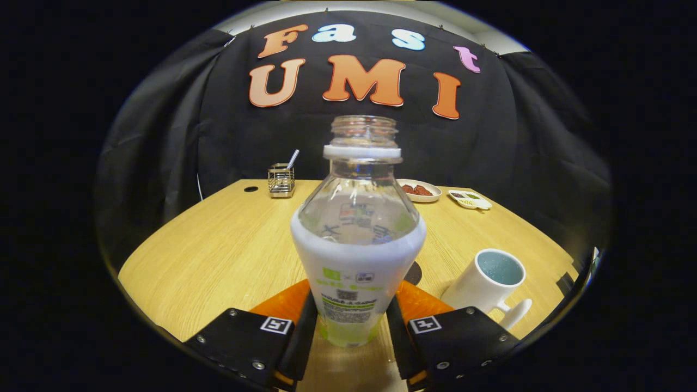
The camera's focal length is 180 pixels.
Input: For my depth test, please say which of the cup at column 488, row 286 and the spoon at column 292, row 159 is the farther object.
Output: The spoon.
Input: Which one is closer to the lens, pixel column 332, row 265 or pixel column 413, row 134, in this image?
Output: Pixel column 332, row 265.
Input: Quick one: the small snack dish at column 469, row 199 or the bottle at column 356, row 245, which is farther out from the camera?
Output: The small snack dish.
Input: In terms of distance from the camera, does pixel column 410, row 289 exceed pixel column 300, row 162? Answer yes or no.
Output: No.
